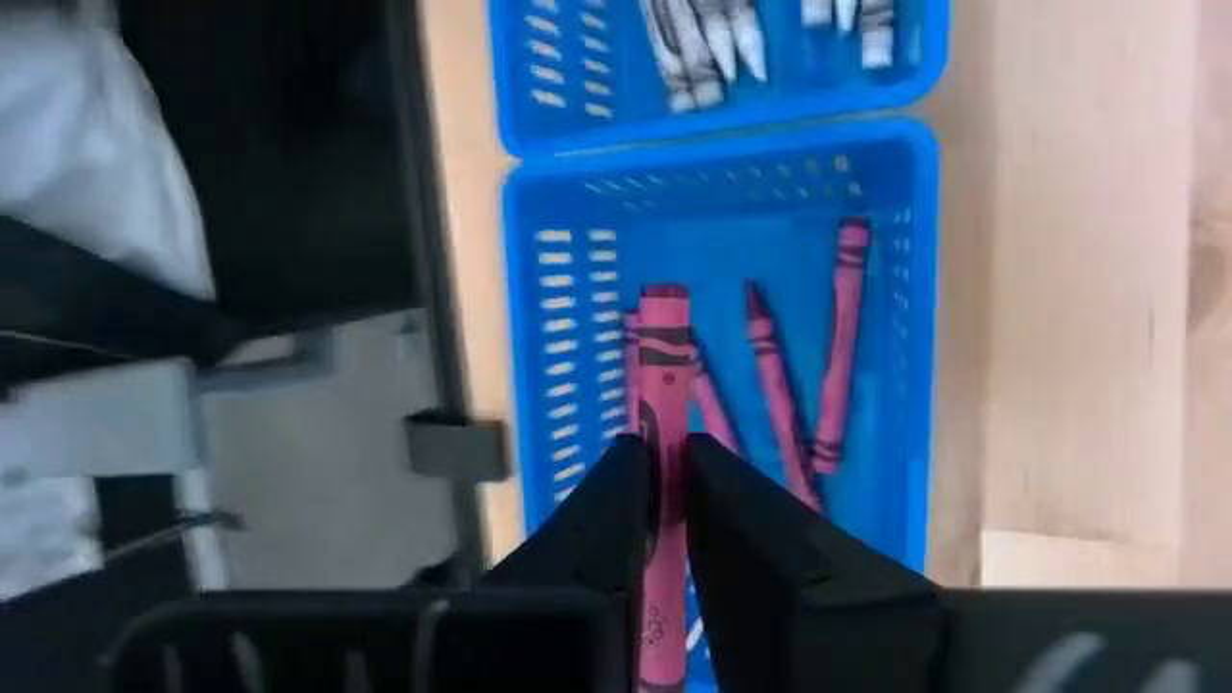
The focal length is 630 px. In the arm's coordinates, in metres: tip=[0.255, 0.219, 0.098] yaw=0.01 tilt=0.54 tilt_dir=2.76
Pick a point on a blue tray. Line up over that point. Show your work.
Blue tray: pixel (707, 214)
Going straight down, the gripper lands at: (805, 362)
Gap right in the image ~ -0.033 m
Gap up in the image ~ 0.046 m
Image right, in the arm's axes = (cos(yaw), sin(yaw)) = (cos(0.01), sin(0.01)) = (1.000, 0.010)
Image up, in the arm's axes = (-sin(yaw), cos(yaw)) = (-0.010, 1.000)
Move = gap right * image right + gap up * image up = -0.033 * (1.000, 0.010) + 0.046 * (-0.010, 1.000) = (-0.033, 0.046) m
Goal = tip + move = (0.255, 0.219) + (-0.033, 0.046) = (0.222, 0.265) m
Distance to move = sqrt((-0.033)**2 + 0.046**2) = 0.057 m
Already lined up (within 0.02 m)? 0.057 >= 0.02, so no
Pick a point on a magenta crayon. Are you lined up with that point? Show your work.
Magenta crayon: pixel (853, 228)
Going straight down, the gripper lands at: (805, 362)
Gap right in the image ~ 0.013 m
Gap up in the image ~ 0.042 m
Image right, in the arm's axes = (cos(yaw), sin(yaw)) = (cos(0.01), sin(0.01)) = (1.000, 0.010)
Image up, in the arm's axes = (-sin(yaw), cos(yaw)) = (-0.010, 1.000)
Move = gap right * image right + gap up * image up = 0.013 * (1.000, 0.010) + 0.042 * (-0.010, 1.000) = (0.013, 0.042) m
Goal = tip + move = (0.255, 0.219) + (0.013, 0.042) = (0.268, 0.261) m
Distance to move = sqrt(0.013**2 + 0.042**2) = 0.044 m
Lined up (within 0.02 m)? 0.044 >= 0.02, so no
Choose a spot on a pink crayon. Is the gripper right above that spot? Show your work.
Pink crayon: pixel (665, 345)
Going straight down, the gripper lands at: (805, 362)
Gap right in the image ~ 0.002 m
Gap up in the image ~ 0.020 m
Image right, in the arm's axes = (cos(yaw), sin(yaw)) = (cos(0.01), sin(0.01)) = (1.000, 0.010)
Image up, in the arm's axes = (-sin(yaw), cos(yaw)) = (-0.010, 1.000)
Move = gap right * image right + gap up * image up = 0.002 * (1.000, 0.010) + 0.020 * (-0.010, 1.000) = (0.002, 0.020) m
Goal = tip + move = (0.255, 0.219) + (0.002, 0.020) = (0.257, 0.239) m
Distance to move = sqrt(0.002**2 + 0.020**2) = 0.02010 m
Lined up (within 0.02 m)? 0.02010 >= 0.02, so no
